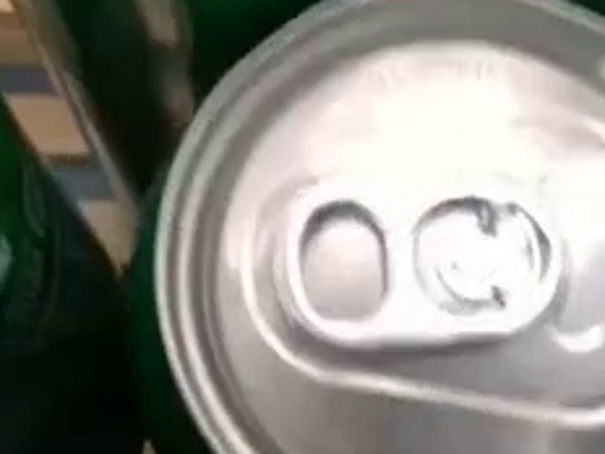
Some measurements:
Operator: depth from camera for the green Sprite can at x=457, y=288
Robot: 6.8 cm.
Operator: Less than 10 cm from the camera: is that where the point at x=186, y=165 is?
Robot: Yes.
Operator: The point at x=548, y=27 — depth?
Robot: 7.6 cm.
Operator: How far does the point at x=423, y=19 lie from the point of view of this shot?
Robot: 7.7 cm.
Operator: quick q: the point at x=431, y=431 under 20 cm from the cam?
Robot: Yes.
Operator: What is the distance between the camera and the point at x=475, y=233?
Robot: 7.0 cm.
